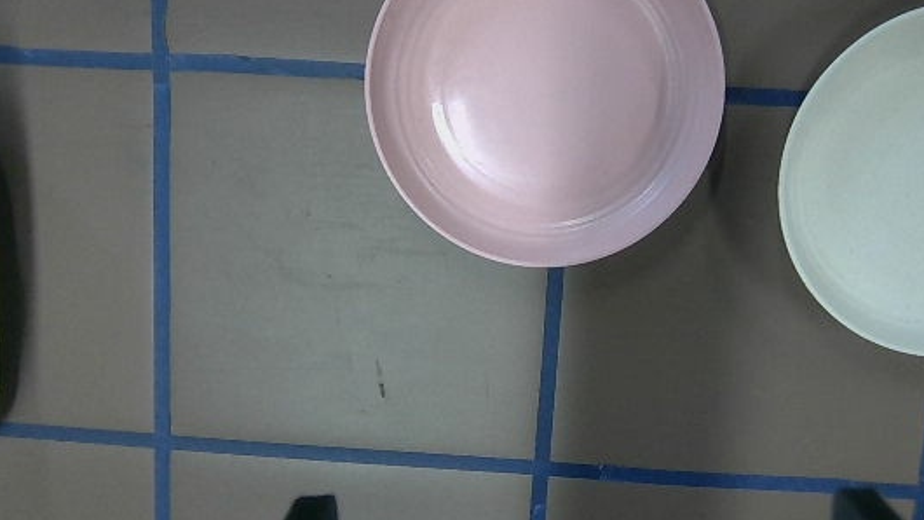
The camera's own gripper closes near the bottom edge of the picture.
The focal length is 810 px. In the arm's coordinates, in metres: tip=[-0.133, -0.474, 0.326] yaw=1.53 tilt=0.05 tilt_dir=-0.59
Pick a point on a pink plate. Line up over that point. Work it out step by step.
Pink plate: at (544, 81)
Spot straight below the gripper: (552, 232)
Gap right in the picture ≈ -0.004 m
Gap up in the picture ≈ 0.090 m
Picture right, in the arm's axes = (cos(yaw), sin(yaw)) = (cos(1.53), sin(1.53)) = (0.041, 0.999)
Picture up, in the arm's axes = (-sin(yaw), cos(yaw)) = (-0.999, 0.041)
Move = gap right × picture right + gap up × picture up = -0.004 × (0.041, 0.999) + 0.090 × (-0.999, 0.041) = (-0.090, 0.000) m
Target = tip + move = (-0.133, -0.474) + (-0.090, 0.000) = (-0.223, -0.474) m
Length of the move = √((-0.090)² + 0.000²) = 0.090 m
Already lined up (within 0.02 m)? 0.090 ≥ 0.02, so no
